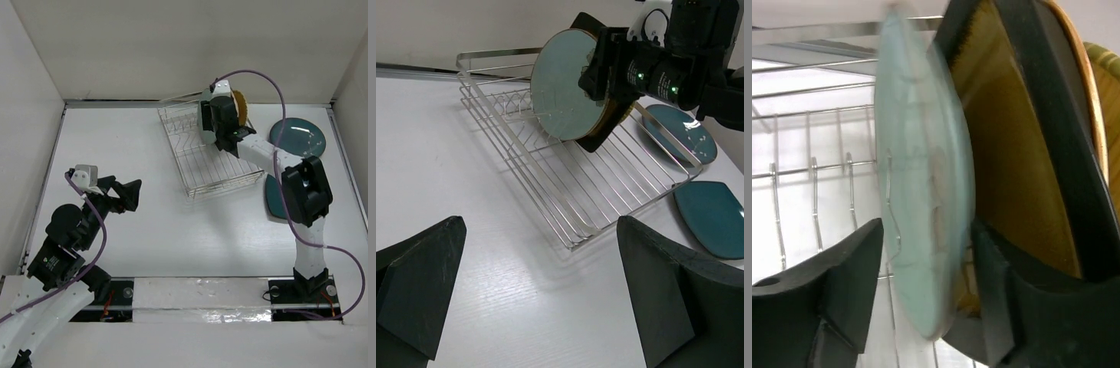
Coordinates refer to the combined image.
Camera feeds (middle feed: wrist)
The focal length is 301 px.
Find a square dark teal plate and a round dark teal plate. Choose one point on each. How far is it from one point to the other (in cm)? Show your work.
Square dark teal plate: at (718, 218), depth ≈ 62.6 cm
Round dark teal plate: at (679, 130), depth ≈ 79.2 cm
Difference across the image ≈ 21.7 cm
Depth difference = 79.2 − 62.6 = 16.6 cm
Straight-line distance = √(difference across the image² + depth difference²) = √(21.7² + 16.6²) = 27.3 cm
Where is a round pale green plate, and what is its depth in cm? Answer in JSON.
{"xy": [561, 84], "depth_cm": 58.4}
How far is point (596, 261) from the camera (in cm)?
48.4
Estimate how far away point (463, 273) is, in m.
0.41
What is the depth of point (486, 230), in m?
0.46
